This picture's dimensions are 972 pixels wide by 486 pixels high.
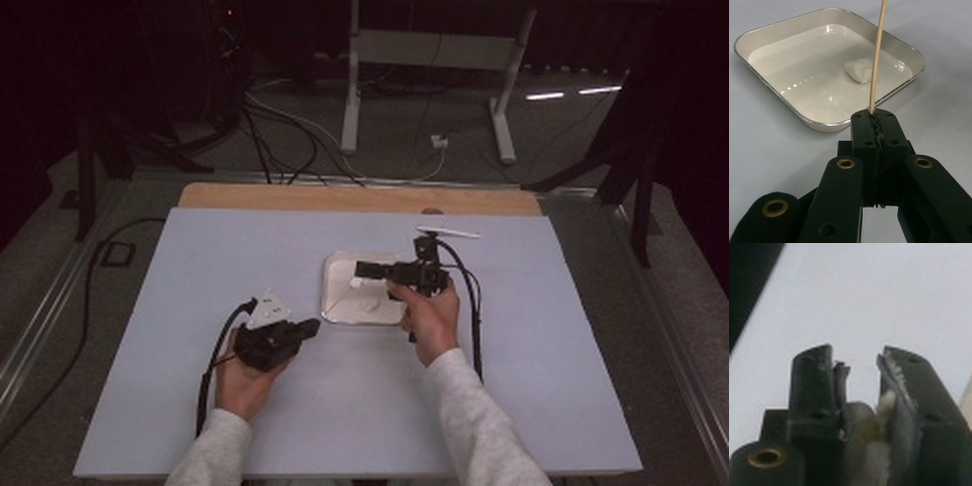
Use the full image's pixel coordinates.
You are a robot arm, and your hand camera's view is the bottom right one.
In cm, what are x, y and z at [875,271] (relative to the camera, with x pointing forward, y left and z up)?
(35.1, -1.8, 7.0)

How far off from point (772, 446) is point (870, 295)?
0.28m

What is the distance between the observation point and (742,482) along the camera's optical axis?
0.07 m

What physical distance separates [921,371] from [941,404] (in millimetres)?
17

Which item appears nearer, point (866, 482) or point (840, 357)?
point (866, 482)

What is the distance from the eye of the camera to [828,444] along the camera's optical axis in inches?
3.17

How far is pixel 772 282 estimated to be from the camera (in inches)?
19.13

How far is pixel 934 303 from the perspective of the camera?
0.943 ft

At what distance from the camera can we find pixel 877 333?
1.044ft

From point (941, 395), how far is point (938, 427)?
13 mm

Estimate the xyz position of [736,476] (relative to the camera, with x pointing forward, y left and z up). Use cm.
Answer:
(6.7, 1.7, -1.6)

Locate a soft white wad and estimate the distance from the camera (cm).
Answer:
(864, 467), 9.4 cm

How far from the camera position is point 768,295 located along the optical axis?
0.48m

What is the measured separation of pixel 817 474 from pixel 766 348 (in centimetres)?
36.2

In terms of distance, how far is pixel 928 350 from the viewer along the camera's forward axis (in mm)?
275

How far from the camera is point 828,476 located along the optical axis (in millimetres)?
82
